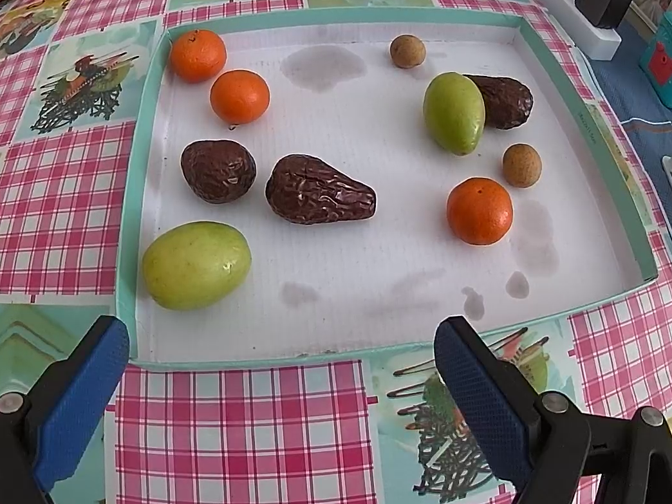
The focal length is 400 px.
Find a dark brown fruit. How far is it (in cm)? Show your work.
Pixel: (307, 190)
Edges: (272, 172), (357, 220)
Span in pixels = √((357 − 272)² + (220 − 172)²) = 98 px
Actual span ≈ 4.8 cm
Distance = focal length × actual span ÷ span in pixels = 400 × 4.8 ÷ 98 = 19.6 cm
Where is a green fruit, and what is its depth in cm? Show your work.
Pixel: (196, 263)
Edges: (146, 285), (247, 243)
Span in pixels = √((247 − 146)² + (285 − 243)²) = 109 px
Actual span ≈ 4.9 cm
Distance = focal length × actual span ÷ span in pixels = 400 × 4.9 ÷ 109 = 18.0 cm
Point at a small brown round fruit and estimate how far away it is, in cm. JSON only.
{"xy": [522, 165], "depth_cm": 19.7}
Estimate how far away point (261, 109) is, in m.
0.229
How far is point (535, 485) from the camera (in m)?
0.044
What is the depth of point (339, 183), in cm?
19.0
